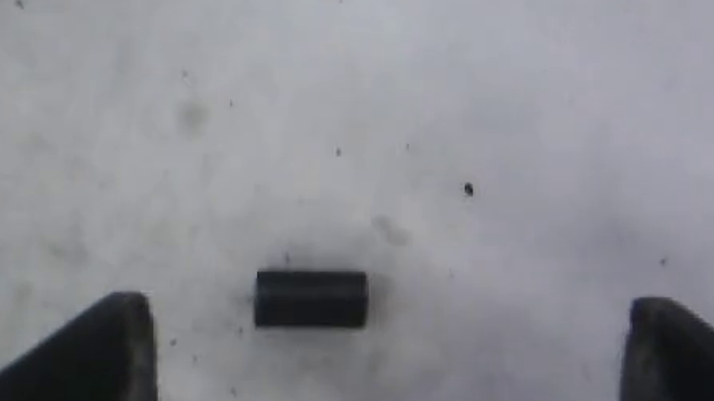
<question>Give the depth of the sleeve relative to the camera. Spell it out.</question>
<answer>Twenty-three centimetres.</answer>
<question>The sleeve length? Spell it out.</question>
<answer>Three centimetres.</answer>
